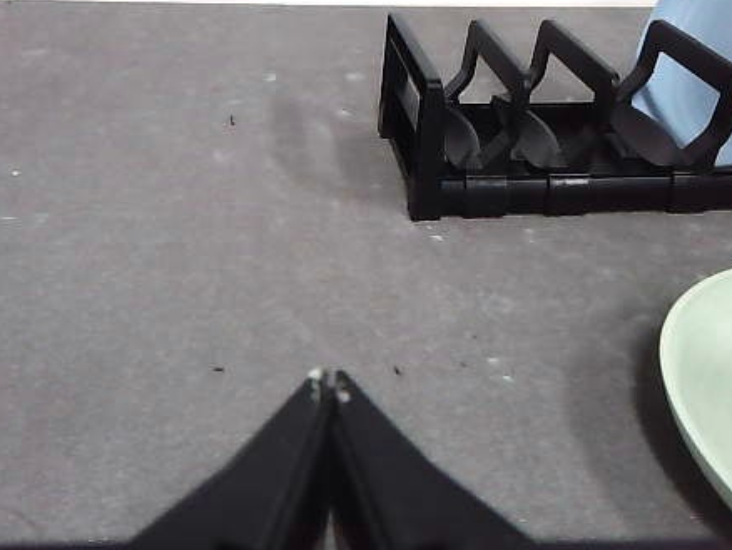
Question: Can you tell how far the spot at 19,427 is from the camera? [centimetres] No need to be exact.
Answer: 27 cm

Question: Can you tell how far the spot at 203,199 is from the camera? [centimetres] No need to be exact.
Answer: 41 cm

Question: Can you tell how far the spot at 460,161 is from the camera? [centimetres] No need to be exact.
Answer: 43 cm

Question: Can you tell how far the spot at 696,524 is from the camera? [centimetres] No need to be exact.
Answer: 26 cm

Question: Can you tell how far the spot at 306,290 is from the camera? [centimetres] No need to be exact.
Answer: 35 cm

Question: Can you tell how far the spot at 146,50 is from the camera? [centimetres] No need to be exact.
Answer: 60 cm

